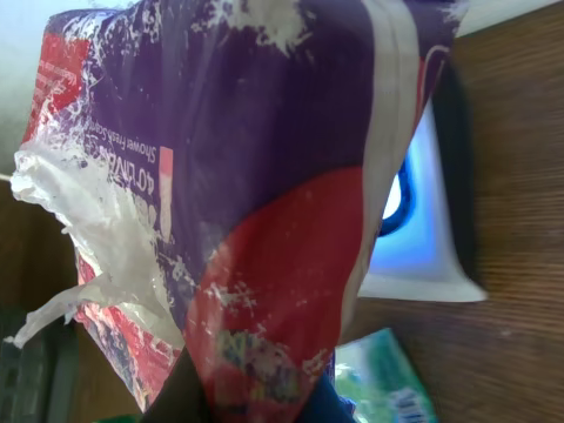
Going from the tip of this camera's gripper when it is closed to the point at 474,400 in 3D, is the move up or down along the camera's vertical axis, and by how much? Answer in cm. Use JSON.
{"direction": "down", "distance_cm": 4.9}

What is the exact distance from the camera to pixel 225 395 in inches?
2.38

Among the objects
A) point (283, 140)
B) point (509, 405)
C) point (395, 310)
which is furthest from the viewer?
point (395, 310)

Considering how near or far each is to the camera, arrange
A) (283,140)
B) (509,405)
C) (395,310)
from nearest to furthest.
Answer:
(283,140) → (509,405) → (395,310)

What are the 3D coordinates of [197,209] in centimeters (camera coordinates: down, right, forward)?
(0.0, -1.5, 6.6)

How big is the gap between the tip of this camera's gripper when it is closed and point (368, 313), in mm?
137

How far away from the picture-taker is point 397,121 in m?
0.065

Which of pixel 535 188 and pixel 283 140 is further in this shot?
pixel 535 188

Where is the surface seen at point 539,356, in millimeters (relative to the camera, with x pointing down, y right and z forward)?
(59, 104, 165)

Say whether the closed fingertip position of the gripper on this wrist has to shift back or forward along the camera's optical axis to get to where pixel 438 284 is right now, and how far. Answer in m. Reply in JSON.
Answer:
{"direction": "forward", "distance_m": 0.086}

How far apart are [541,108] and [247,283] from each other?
0.587ft

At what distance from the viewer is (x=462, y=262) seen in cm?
19.0

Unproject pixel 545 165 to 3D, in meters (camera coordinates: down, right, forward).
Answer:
(-0.020, 0.113, 0.176)

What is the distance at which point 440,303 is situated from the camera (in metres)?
0.194

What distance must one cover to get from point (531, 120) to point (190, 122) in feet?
0.573

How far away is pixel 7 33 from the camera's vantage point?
0.827 feet

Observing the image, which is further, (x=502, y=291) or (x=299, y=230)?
(x=502, y=291)

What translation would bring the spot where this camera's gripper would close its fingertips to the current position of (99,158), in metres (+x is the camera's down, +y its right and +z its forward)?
(-0.050, -0.044, 0.013)

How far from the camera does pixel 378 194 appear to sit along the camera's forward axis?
0.218 feet

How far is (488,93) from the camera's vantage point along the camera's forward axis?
197 mm

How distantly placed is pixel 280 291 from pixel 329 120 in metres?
0.028

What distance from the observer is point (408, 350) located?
0.199m

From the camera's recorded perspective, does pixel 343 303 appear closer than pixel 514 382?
Yes

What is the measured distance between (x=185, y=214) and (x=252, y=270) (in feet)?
0.057

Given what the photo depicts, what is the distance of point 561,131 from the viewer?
0.572 ft

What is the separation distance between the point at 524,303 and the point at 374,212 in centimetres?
14.1

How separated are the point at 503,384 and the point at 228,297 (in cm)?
16.1
